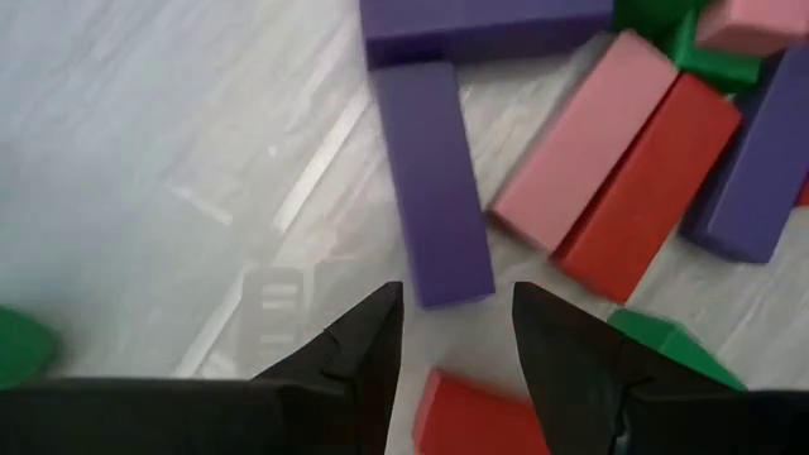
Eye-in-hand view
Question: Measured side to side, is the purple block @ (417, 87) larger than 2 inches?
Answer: nope

